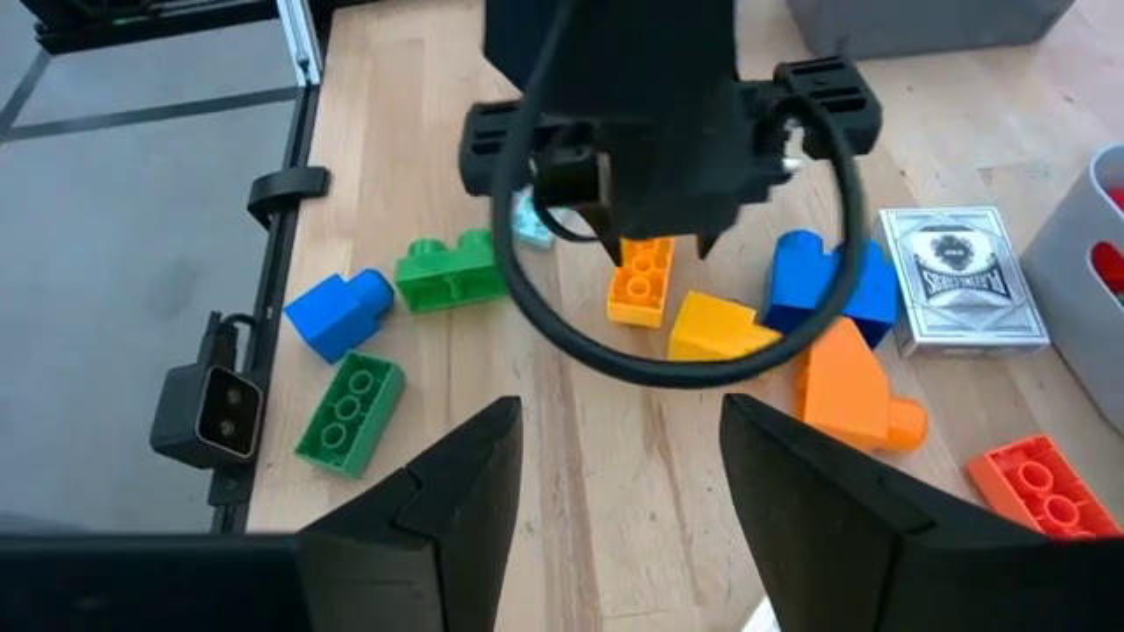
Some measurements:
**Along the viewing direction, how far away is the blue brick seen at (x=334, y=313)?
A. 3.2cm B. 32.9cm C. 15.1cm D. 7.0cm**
B.

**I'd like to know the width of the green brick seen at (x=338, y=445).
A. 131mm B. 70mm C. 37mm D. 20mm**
C.

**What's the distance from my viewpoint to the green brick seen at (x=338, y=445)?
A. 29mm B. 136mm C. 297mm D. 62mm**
C.

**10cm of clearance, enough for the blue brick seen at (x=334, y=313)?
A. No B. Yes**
B.

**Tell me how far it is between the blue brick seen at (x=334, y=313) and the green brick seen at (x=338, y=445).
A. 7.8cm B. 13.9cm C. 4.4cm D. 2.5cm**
A.

